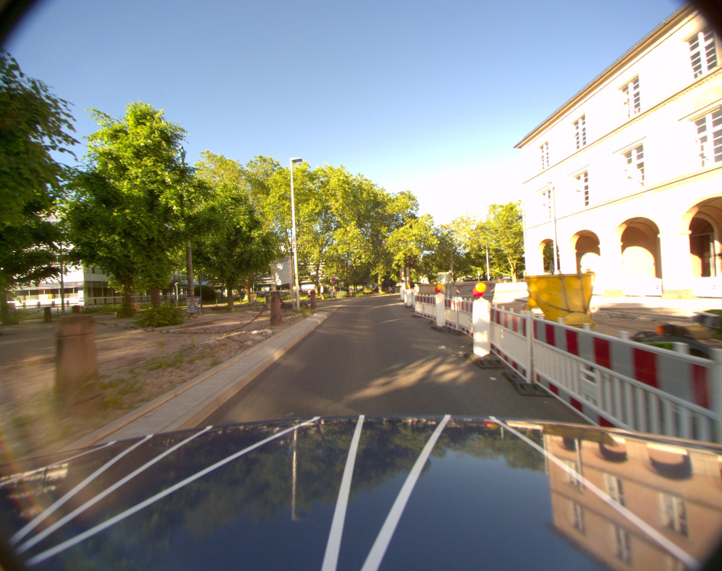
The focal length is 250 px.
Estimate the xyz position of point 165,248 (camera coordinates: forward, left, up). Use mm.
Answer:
(11913, 9254, 1871)

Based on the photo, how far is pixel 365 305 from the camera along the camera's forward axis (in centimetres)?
2062

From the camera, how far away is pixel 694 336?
9.70 feet

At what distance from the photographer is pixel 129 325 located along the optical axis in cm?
1328

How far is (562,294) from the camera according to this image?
199 inches

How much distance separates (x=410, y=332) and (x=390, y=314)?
5794 millimetres

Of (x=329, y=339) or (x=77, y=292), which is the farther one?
(x=77, y=292)

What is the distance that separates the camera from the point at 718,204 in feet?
41.4

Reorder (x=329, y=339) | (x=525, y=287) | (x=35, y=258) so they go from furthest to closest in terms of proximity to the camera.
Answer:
(x=35, y=258) > (x=329, y=339) > (x=525, y=287)

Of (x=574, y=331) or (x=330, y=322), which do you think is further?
(x=330, y=322)

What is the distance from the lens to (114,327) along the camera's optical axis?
42.6ft

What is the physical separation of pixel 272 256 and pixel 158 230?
7.36 metres

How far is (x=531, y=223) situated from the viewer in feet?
72.6

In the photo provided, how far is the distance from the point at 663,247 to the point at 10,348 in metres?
28.1

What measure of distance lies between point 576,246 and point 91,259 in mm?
35810

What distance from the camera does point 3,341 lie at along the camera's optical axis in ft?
32.8

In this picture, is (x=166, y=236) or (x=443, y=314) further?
(x=166, y=236)

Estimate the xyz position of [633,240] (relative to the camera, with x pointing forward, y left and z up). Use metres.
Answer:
(17.26, -18.45, 3.22)

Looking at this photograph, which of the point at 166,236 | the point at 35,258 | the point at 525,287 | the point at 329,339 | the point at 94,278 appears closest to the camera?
the point at 525,287

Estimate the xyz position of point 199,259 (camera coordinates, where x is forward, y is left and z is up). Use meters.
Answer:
(16.51, 10.61, 1.87)

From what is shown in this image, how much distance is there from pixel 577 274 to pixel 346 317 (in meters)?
17.7

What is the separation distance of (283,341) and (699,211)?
2184 centimetres

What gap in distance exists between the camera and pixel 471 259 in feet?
159
